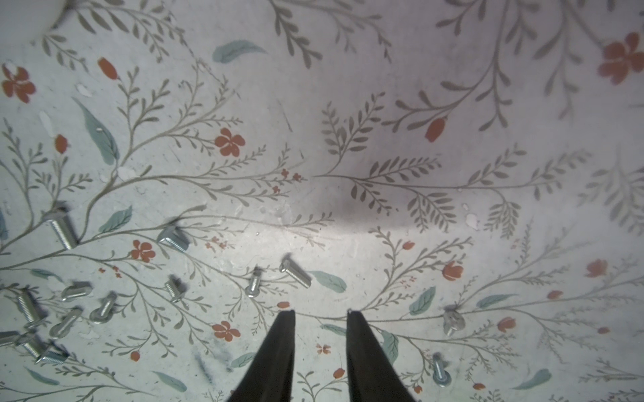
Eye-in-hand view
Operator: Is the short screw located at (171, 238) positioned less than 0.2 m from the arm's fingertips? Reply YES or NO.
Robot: YES.
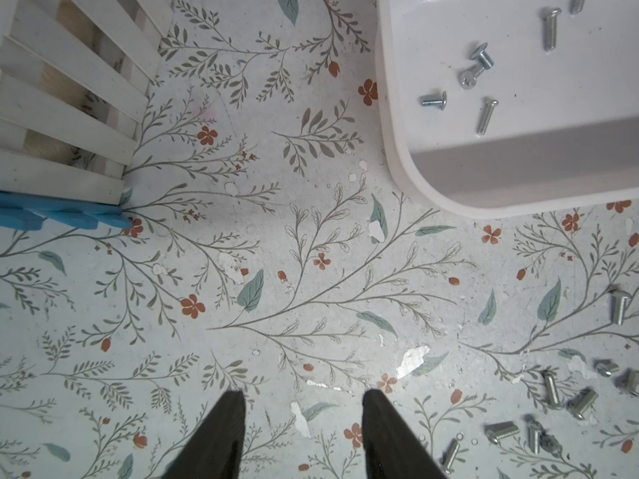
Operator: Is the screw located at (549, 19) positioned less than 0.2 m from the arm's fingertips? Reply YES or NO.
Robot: NO.
